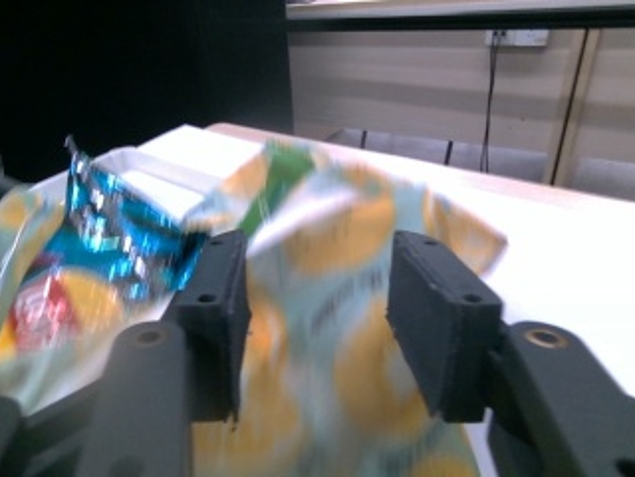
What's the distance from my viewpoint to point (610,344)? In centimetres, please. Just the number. 31.5
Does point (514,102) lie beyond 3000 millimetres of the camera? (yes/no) no
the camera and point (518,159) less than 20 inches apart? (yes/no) no
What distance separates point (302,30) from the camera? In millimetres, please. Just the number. 1458
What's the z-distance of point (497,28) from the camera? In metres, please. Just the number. 1.144
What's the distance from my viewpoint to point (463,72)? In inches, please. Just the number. 58.4
